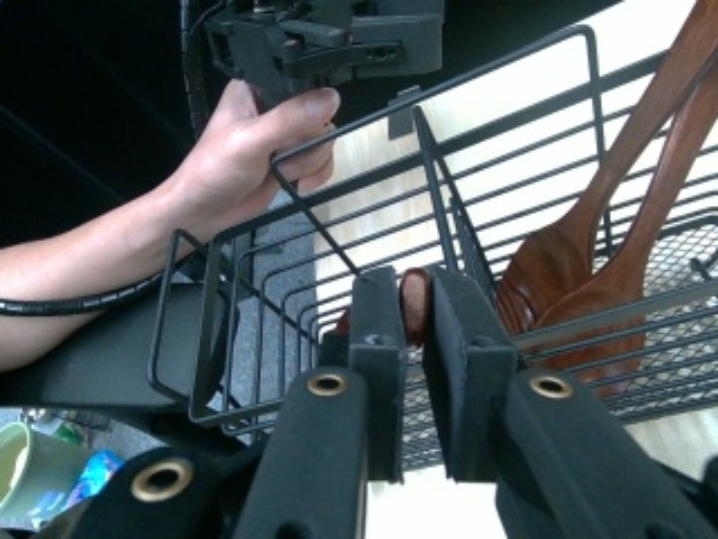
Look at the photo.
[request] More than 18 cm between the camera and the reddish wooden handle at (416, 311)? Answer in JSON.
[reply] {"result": false}
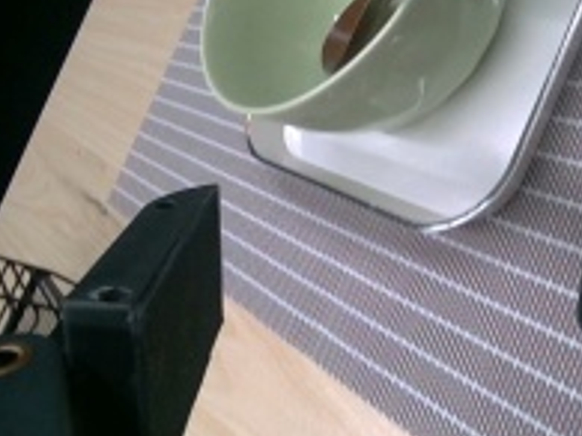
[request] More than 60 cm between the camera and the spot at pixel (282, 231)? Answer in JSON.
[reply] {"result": false}
